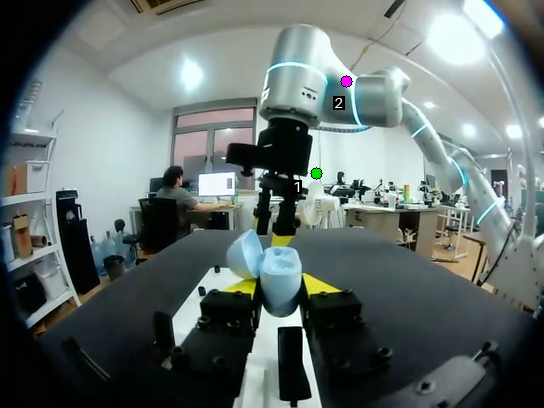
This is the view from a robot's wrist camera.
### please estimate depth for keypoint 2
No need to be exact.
9 inches

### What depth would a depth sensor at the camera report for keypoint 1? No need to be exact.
109 inches

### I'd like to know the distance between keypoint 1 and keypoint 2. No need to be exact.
104 inches

